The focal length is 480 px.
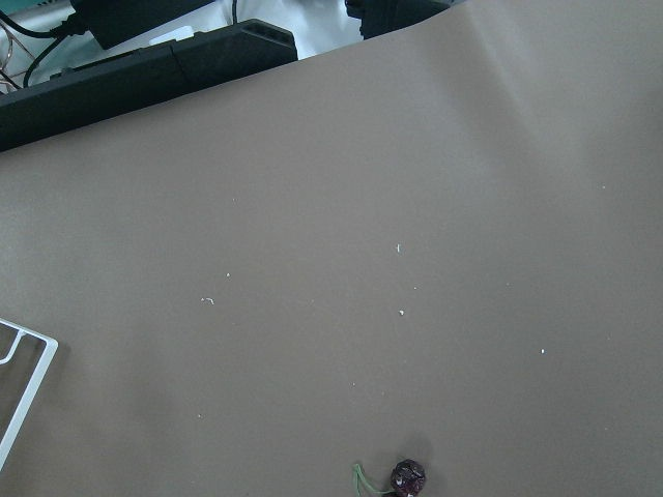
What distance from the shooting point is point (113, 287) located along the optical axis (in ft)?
1.329

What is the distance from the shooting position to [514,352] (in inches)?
15.33

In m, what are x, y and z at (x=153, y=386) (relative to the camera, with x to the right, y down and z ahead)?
(-0.142, 0.108, 0.385)

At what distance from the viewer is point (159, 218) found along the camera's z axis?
0.419 meters

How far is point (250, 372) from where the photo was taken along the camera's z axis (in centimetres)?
38.7

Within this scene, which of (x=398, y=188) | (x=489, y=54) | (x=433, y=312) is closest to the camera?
(x=433, y=312)

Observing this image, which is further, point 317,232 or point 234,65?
point 234,65

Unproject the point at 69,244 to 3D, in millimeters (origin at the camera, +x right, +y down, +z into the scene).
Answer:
(-225, -6, 414)

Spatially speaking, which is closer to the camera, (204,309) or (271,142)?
(204,309)

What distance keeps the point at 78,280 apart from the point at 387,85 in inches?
12.74

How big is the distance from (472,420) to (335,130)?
272 mm

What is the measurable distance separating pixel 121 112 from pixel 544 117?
38.7cm

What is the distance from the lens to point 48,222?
0.419 meters

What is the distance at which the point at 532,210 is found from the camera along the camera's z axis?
41.8cm

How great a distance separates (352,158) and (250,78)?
0.412 ft

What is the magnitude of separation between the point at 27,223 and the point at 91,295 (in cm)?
9.1

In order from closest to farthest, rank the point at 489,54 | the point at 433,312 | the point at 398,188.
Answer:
the point at 433,312 → the point at 398,188 → the point at 489,54

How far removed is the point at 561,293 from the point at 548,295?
0.038 ft

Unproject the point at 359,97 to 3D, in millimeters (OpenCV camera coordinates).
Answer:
(26, -142, 446)

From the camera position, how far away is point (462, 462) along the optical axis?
0.370 meters

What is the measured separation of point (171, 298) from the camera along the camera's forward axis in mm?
402

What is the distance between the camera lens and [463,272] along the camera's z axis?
406 mm

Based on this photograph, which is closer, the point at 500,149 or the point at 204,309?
the point at 204,309
